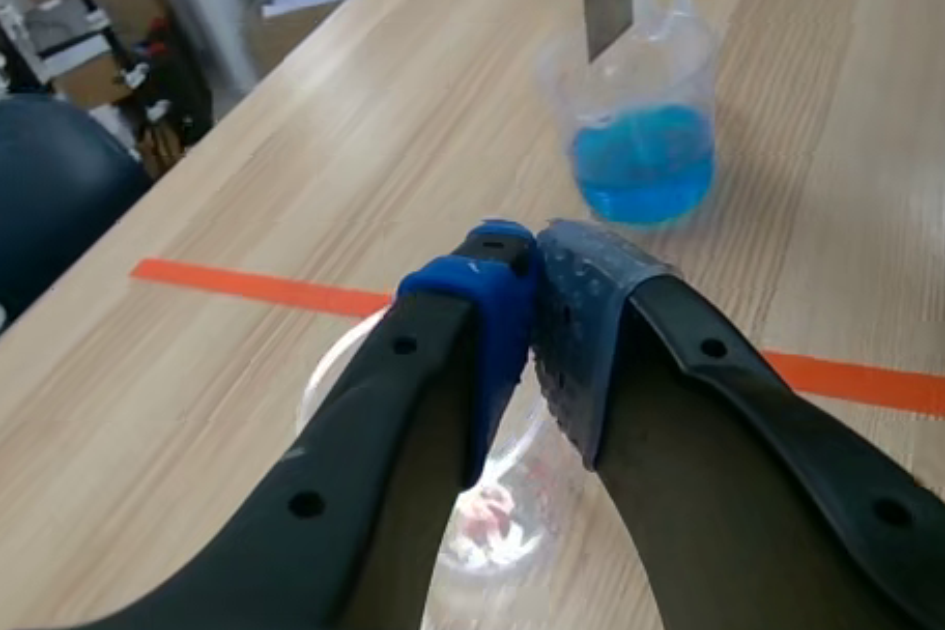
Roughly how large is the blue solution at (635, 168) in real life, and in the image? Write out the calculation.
True size ≈ 7.2 cm
Endpoints: (576, 177), (714, 157)
Apparent size = √((714 - 576)² + (177 - 157)²) = 139 px
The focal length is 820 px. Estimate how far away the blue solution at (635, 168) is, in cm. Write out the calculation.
Distance from the camera = focal length · true size / apparent size = 820 · 7.2 / 139 = 42.5 cm
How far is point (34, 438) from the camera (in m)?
0.458
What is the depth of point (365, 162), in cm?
58.0
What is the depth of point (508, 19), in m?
0.686
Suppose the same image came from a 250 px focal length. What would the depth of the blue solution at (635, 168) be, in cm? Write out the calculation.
Distance from the camera = focal length · true size / apparent size = 250 · 7.2 / 139 = 12.9 cm
